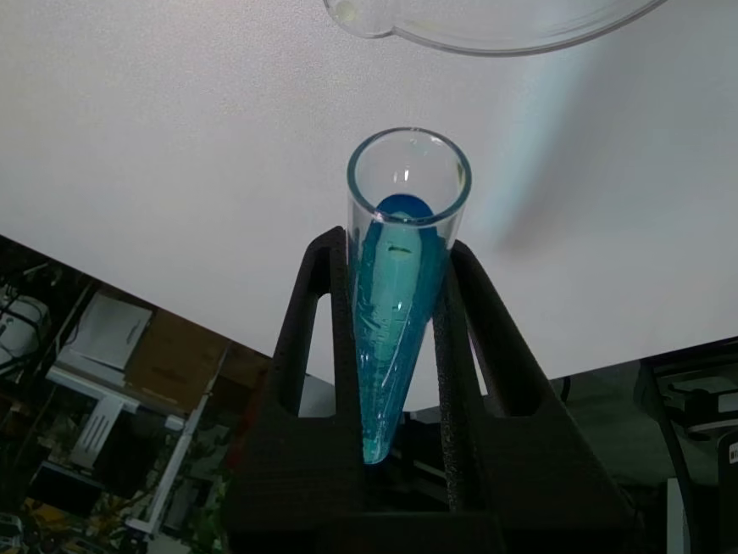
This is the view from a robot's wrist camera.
Of pixel 135,548 and pixel 737,367, the lower depth value goes to pixel 737,367.
Seen from the camera, pixel 141,472 lies at a depth of 2.58 metres.
Depth comparison of pixel 86,362 and pixel 662,189: the farther is pixel 86,362.
The distance between the lens and pixel 177,469 is 2.65 metres.
The z-distance from the camera to pixel 595,417 is 2.22 metres.
The direct distance between pixel 595,417 and pixel 135,548 works out to 2.14 metres.
